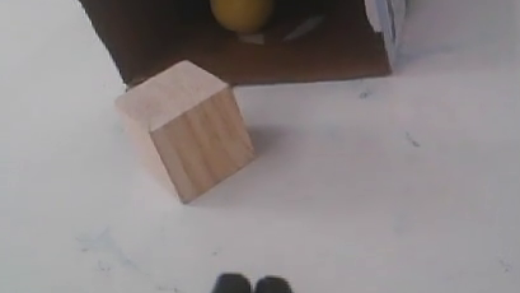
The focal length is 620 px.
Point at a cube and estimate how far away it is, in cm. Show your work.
Pixel: (184, 125)
Endpoints: (160, 74), (217, 182)
Apparent size = √((217 - 160)² + (182 - 74)²) = 122 px
Physical size ≈ 8.2 cm
Depth = focal length × physical size / apparent size = 620 × 8.2 / 122 = 41.7 cm
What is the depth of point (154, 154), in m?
0.39
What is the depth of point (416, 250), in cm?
32.4
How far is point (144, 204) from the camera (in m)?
0.42
